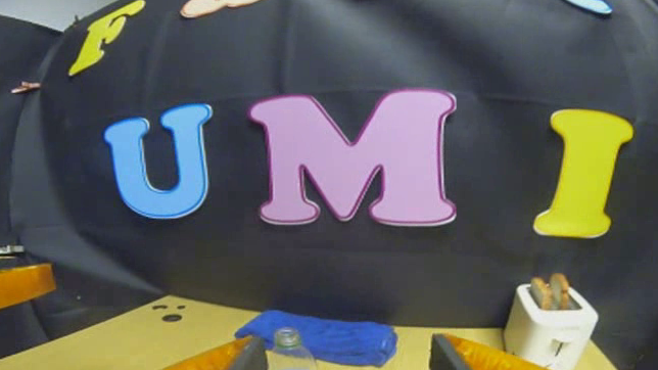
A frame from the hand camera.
Operator: How far is the surface at (x=356, y=210) from where the picture was taken? A rough figure will do.
Robot: Judging by eye, the surface at (x=356, y=210) is 23 inches from the camera.
Operator: Where along the depth axis is the surface at (x=145, y=171), counting from the camera? A rough figure will do.
Robot: The distance from the camera to the surface at (x=145, y=171) is 25 inches.
Operator: At what distance from the camera does the surface at (x=315, y=229) appear? A rough figure will do.
Robot: The camera is separated from the surface at (x=315, y=229) by 24 inches.
Operator: Find the distance between the surface at (x=340, y=55) and the surface at (x=502, y=367). A rough figure will do.
Robot: From the surface at (x=340, y=55) to the surface at (x=502, y=367) it is 22 inches.
Operator: By what amount is the surface at (x=340, y=55) deeper than the surface at (x=502, y=367)? A rough figure will do.
Robot: From the viewpoint, the surface at (x=340, y=55) is farther than the surface at (x=502, y=367) by approximately 17 inches.
Operator: Work out how far the surface at (x=327, y=29) is from the camera's viewpoint. A rough figure will do.
Robot: The surface at (x=327, y=29) lies at roughly 20 inches from the camera.
